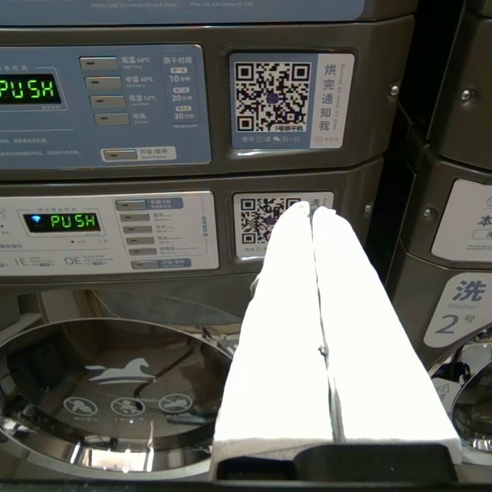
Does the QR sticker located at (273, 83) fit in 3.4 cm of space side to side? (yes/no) No
